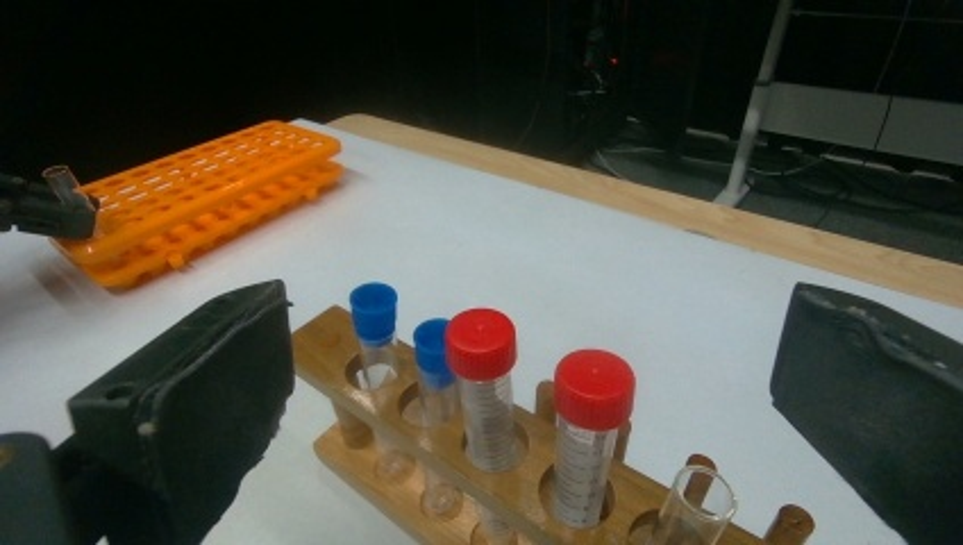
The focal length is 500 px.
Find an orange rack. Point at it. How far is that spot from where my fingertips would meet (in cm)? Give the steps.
Where the fingertips would meet: at (519, 300), depth ~ 11.2 cm
Orange rack: at (185, 200), depth ~ 40.7 cm
Forward = object depth - fingertip depth = 40.7 - 11.2 = 29.5 cm
Right of the fingertips ~ -25.4 cm
Down from the fingertips ~ -6.5 cm
Distance = sqrt(forward**2 + right**2 + down**2) = sqrt(29.5**2 + (-25.4)**2 + (-6.5)**2) = 39.5 cm
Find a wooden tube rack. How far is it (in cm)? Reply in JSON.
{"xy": [512, 493], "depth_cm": 15.1}
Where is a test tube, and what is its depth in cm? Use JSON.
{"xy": [593, 373], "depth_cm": 12.8}
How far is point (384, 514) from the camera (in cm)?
23.1
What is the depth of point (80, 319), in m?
0.362
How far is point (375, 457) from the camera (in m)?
0.239
